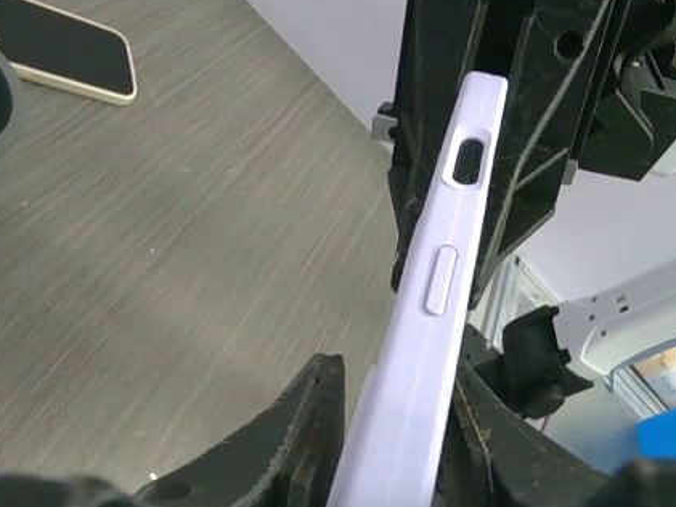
How far is point <360, 437> from where the picture was taken? Give it in cm. Reply in plain English.
=> The camera is 7.8 centimeters from point <360, 437>.
Along the camera's optical axis, how much farther is point <667, 374> than point <305, 321>? Give it in cm. Reply in plain English.
=> Just about 38.3 centimeters.
Let me know the depth of point <625, 215>. Give it in cm. Reply in plain English.
=> Somewhere near 80.7 centimeters.
How far away does point <591, 353> sit from the point where this was shot? Give it in cm. Reply in plain English.
=> Somewhere near 52.8 centimeters.
which is nearer, point <313, 156> or point <604, 63>
Reply in plain English.
=> Going with point <604, 63>.
